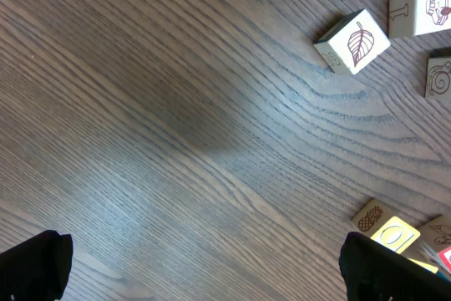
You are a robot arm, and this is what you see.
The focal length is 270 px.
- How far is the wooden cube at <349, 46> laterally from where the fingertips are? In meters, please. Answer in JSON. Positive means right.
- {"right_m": 0.102}
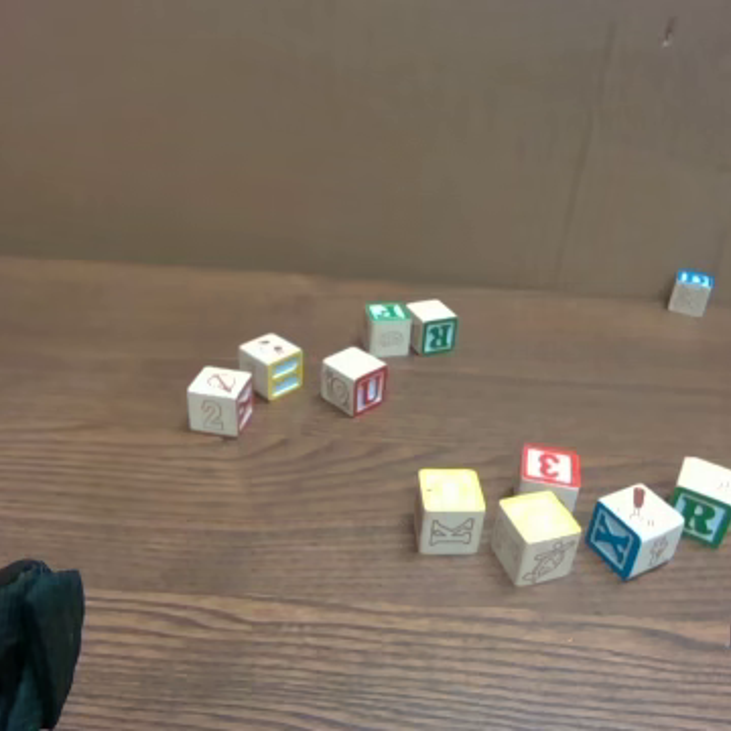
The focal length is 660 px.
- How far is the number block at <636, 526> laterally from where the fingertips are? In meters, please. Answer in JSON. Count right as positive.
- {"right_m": 0.120}
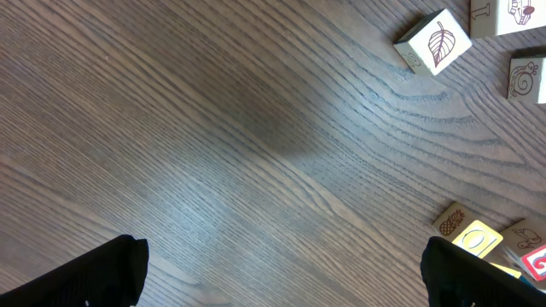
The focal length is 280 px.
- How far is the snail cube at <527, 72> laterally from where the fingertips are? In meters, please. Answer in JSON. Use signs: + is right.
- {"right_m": 0.175}
